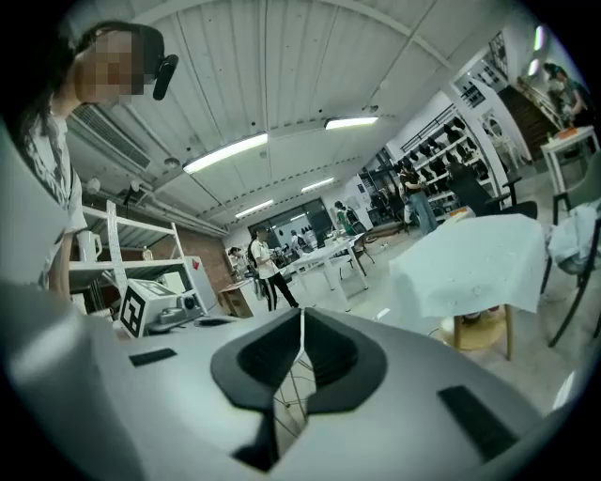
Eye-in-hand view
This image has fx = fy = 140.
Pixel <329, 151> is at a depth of 340.9 cm.
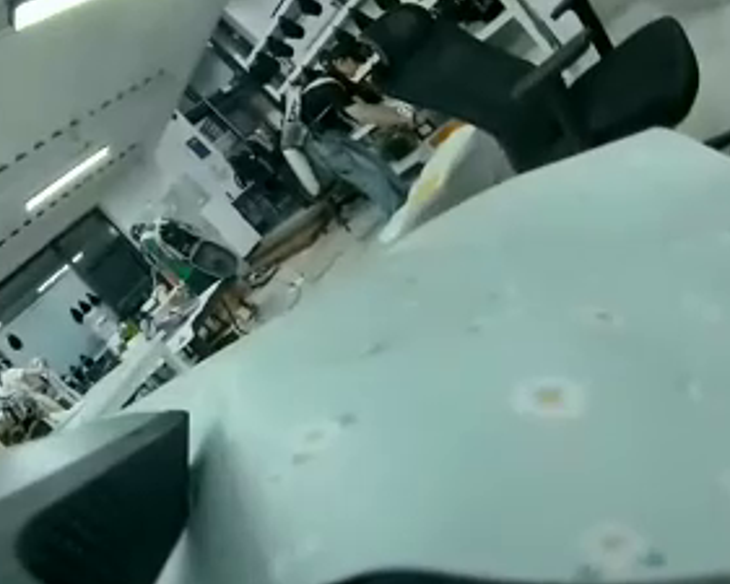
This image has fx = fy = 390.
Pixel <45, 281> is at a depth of 339.0 cm.
